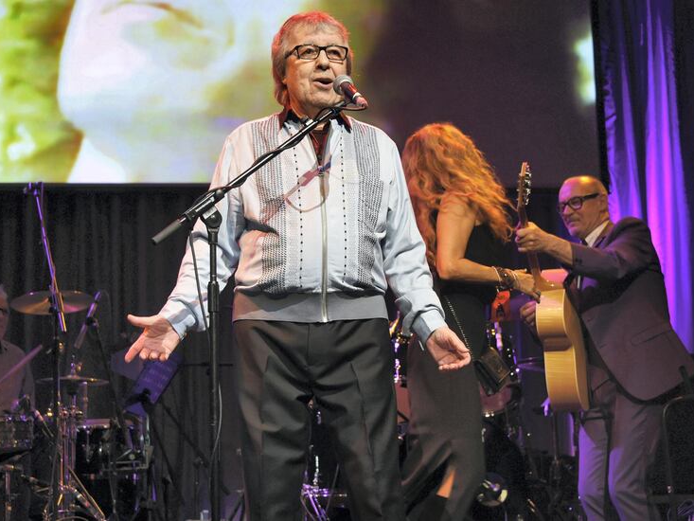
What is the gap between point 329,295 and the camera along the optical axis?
2530mm

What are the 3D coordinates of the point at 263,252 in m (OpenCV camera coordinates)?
(-0.22, -0.02, 2.54)

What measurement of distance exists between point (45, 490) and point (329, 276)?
407cm

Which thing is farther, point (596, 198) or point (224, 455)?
point (224, 455)

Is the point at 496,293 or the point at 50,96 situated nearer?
the point at 496,293

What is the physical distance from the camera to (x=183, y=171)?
613 cm

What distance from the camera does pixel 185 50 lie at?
6.17m

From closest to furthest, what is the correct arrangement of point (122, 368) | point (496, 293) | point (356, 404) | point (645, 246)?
point (356, 404), point (496, 293), point (645, 246), point (122, 368)

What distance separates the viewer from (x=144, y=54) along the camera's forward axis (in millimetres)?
6121

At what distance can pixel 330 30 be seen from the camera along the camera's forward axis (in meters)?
2.71

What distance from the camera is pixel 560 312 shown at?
4375 mm

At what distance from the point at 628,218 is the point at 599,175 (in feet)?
5.89

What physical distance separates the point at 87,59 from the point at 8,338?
2.07m

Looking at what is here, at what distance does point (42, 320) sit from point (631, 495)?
13.9 ft

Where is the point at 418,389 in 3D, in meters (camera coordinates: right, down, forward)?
(0.26, 0.47, 3.55)

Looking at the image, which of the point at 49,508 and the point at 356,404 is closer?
the point at 356,404

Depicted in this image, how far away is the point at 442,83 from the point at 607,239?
6.87 feet

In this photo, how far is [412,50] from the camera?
21.0 ft

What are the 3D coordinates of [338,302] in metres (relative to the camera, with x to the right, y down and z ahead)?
(-0.02, 0.11, 2.53)

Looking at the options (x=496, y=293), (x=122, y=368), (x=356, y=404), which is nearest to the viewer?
(x=356, y=404)

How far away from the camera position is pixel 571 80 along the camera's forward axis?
6.45 meters

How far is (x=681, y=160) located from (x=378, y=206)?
416cm

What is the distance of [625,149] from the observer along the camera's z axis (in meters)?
6.48
